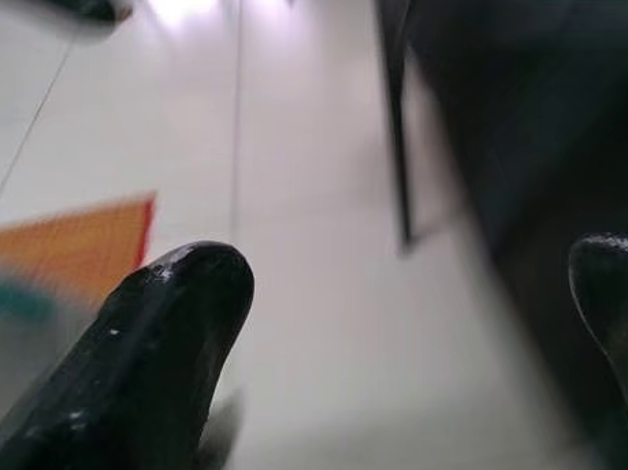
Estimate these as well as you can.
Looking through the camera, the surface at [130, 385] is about sixty-five millimetres away.
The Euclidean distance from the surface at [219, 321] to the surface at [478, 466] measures eight hundred thirty-five millimetres.
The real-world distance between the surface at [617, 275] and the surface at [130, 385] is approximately seventy-three millimetres.
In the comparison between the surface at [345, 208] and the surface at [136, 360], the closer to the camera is the surface at [136, 360].
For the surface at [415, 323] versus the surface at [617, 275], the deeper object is the surface at [415, 323].
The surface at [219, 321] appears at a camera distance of ninety-three millimetres.
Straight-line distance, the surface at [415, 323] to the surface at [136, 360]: eight hundred three millimetres.
